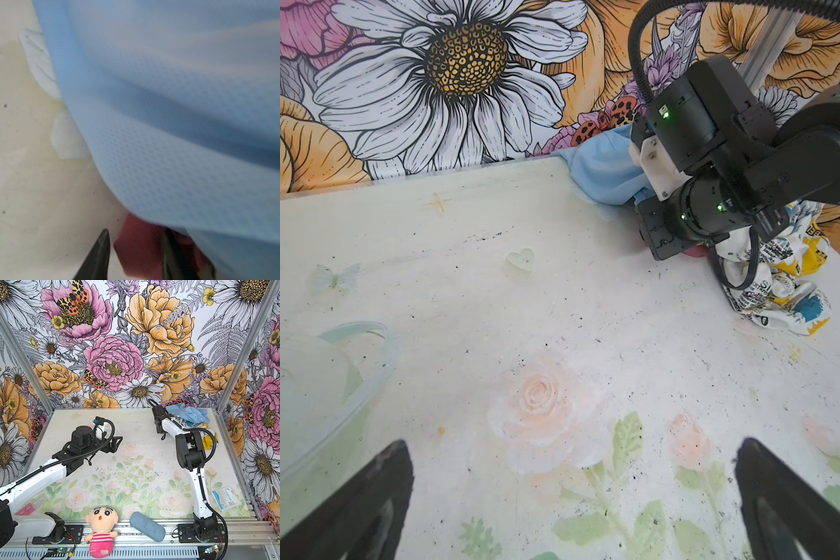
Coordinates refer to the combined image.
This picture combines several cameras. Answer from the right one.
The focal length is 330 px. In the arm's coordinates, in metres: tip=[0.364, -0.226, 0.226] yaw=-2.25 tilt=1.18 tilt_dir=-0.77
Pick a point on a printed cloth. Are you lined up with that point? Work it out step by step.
Printed cloth: at (779, 274)
Spot straight below the gripper: (516, 534)
Gap right in the picture ≈ 0.307 m
Gap up in the picture ≈ 0.252 m
Picture right, in the arm's axes = (cos(yaw), sin(yaw)) = (cos(-2.25), sin(-2.25)) = (-0.628, -0.778)
Picture up, in the arm's axes = (-sin(yaw), cos(yaw)) = (0.778, -0.628)
Move = gap right × picture right + gap up × picture up = 0.307 × (-0.628, -0.778) + 0.252 × (0.778, -0.628) = (0.003, -0.397) m
Target = tip + move = (0.364, -0.226) + (0.003, -0.397) = (0.367, -0.623) m
Distance to move = √(0.003² + (-0.397)²) = 0.397 m
Lined up (within 0.02 m)? 0.397 ≥ 0.02, so no
